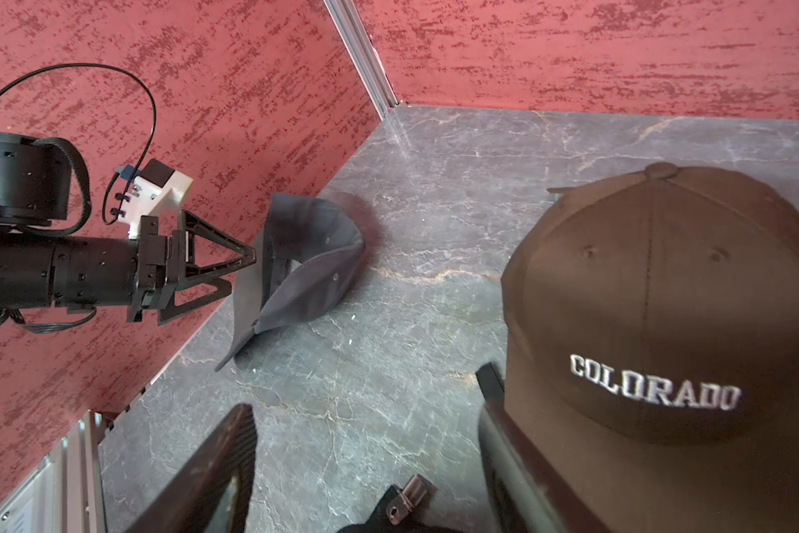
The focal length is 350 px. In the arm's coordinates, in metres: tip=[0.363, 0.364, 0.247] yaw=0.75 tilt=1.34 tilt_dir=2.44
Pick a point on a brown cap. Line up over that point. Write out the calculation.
Brown cap: pixel (658, 298)
Spot straight below the gripper: below the image
Offset right in the image ≈ 0.110 m
Offset up in the image ≈ 0.080 m
Image right, in the arm's axes = (cos(yaw), sin(yaw)) = (cos(0.75), sin(0.75)) = (0.732, 0.682)
Image up, in the arm's axes = (-sin(yaw), cos(yaw)) = (-0.682, 0.732)
Move = offset right × image right + offset up × image up = 0.110 × (0.732, 0.682) + 0.080 × (-0.682, 0.732) = (0.026, 0.134) m
New position = tip + move = (0.363, 0.364) + (0.026, 0.134) = (0.389, 0.498) m
Length of the move = √(0.026² + 0.134²) = 0.136 m
Lined up already (within 0.02 m)? 0.136 ≥ 0.02, so no
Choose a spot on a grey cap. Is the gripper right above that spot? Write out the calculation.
Grey cap: pixel (309, 265)
Spot straight below the gripper: below the image
Offset right in the image ≈ -0.148 m
Offset up in the image ≈ 0.228 m
Image right, in the arm's axes = (cos(yaw), sin(yaw)) = (cos(0.75), sin(0.75)) = (0.732, 0.682)
Image up, in the arm's axes = (-sin(yaw), cos(yaw)) = (-0.682, 0.732)
Move = offset right × image right + offset up × image up = -0.148 × (0.732, 0.682) + 0.228 × (-0.682, 0.732) = (-0.264, 0.066) m
New position = tip + move = (0.363, 0.364) + (-0.264, 0.066) = (0.099, 0.430) m
Length of the move = √((-0.264)² + 0.066²) = 0.272 m
Lined up (within 0.02 m)? 0.272 ≥ 0.02, so no
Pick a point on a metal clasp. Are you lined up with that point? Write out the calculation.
Metal clasp: pixel (407, 499)
Spot straight below the gripper: below the image
Offset right in the image ≈ -0.085 m
Offset up in the image ≈ 0.039 m
Image right, in the arm's axes = (cos(yaw), sin(yaw)) = (cos(0.75), sin(0.75)) = (0.732, 0.682)
Image up, in the arm's axes = (-sin(yaw), cos(yaw)) = (-0.682, 0.732)
Move = offset right × image right + offset up × image up = -0.085 × (0.732, 0.682) + 0.039 × (-0.682, 0.732) = (-0.089, -0.029) m
New position = tip + move = (0.363, 0.364) + (-0.089, -0.029) = (0.274, 0.335) m
Length of the move = √((-0.089)² + (-0.029)²) = 0.094 m
Lined up (within 0.02 m)? 0.094 ≥ 0.02, so no
